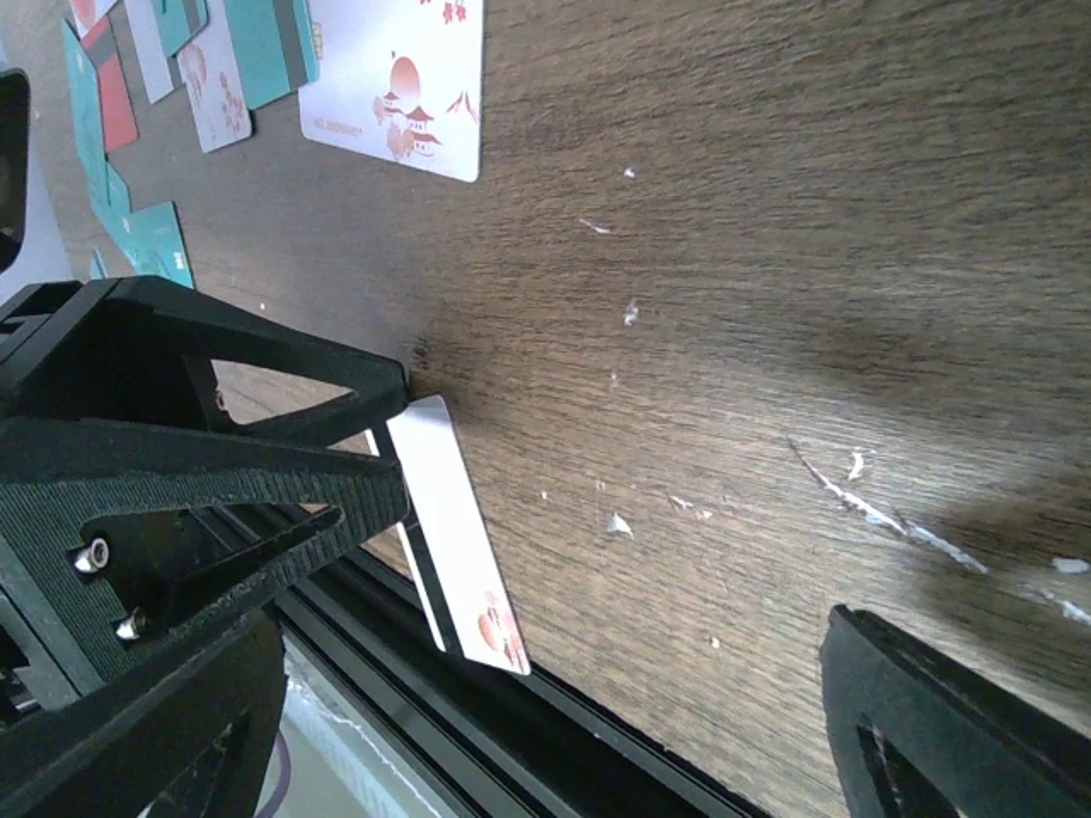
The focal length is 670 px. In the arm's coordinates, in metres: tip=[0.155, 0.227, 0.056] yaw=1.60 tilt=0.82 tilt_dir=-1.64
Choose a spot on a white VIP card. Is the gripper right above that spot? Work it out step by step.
White VIP card: at (396, 92)
Where the gripper would land: (735, 531)
Offset right in the picture ≈ -0.101 m
Offset up in the picture ≈ 0.081 m
Picture right, in the arm's axes = (cos(yaw), sin(yaw)) = (cos(1.60), sin(1.60)) = (-0.029, 1.000)
Picture up, in the arm's axes = (-sin(yaw), cos(yaw)) = (-1.000, -0.029)
Move = offset right · picture right + offset up · picture up = -0.101 · (-0.029, 1.000) + 0.081 · (-1.000, -0.029) = (-0.078, -0.103) m
Goal = tip + move = (0.155, 0.227) + (-0.078, -0.103) = (0.077, 0.124) m
Length of the move = √((-0.078)² + (-0.103)²) = 0.129 m
Lined up (within 0.02 m)? 0.129 ≥ 0.02, so no
